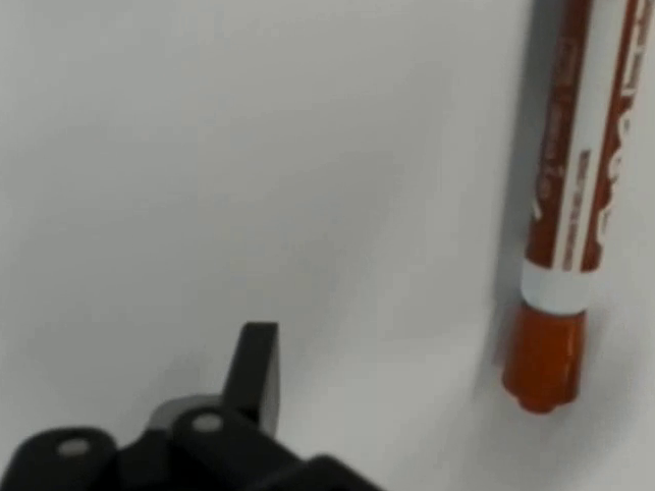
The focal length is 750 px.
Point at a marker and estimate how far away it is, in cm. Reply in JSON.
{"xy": [586, 123], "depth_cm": 15.8}
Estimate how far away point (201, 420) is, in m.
0.11
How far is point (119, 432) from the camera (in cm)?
20.7
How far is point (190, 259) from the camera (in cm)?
18.7
